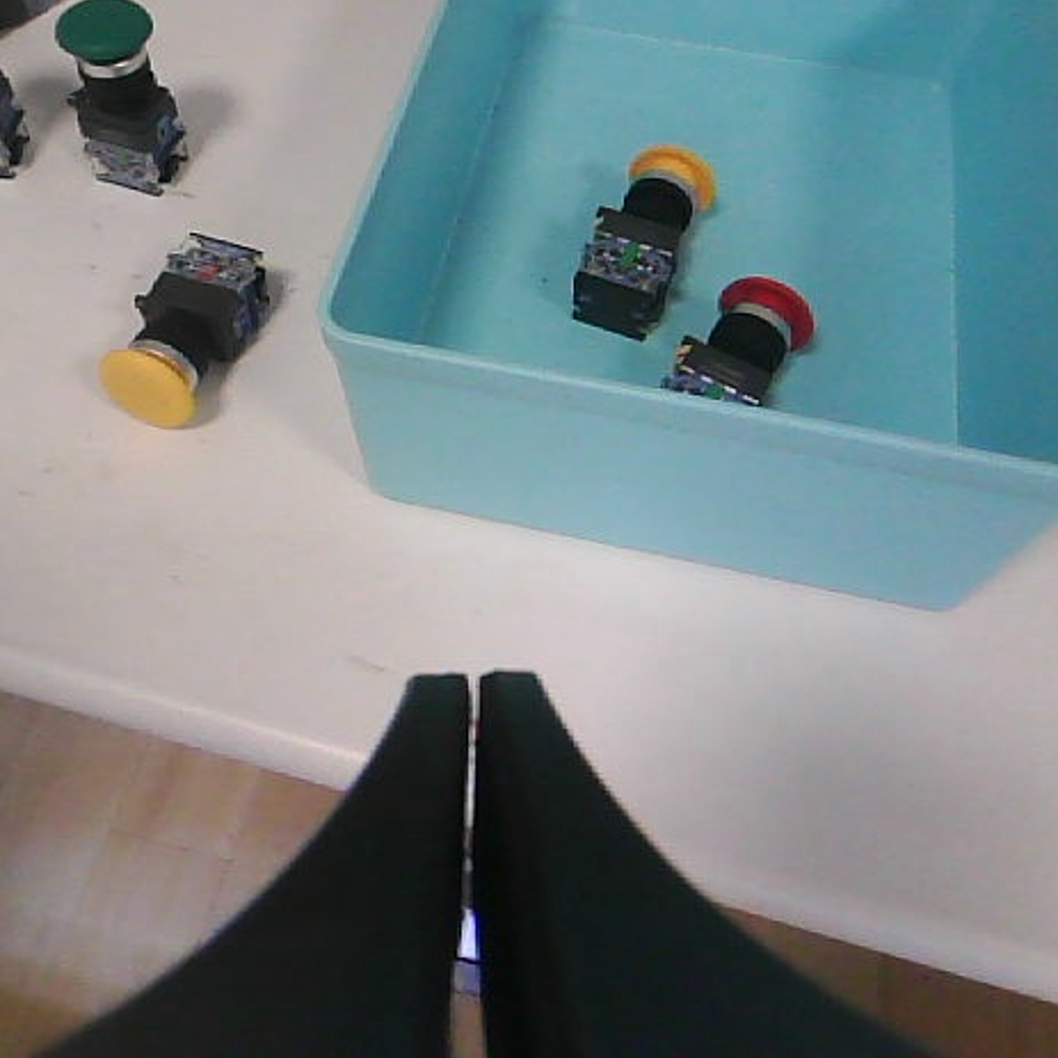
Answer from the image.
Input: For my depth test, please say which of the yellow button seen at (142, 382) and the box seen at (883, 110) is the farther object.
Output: the box
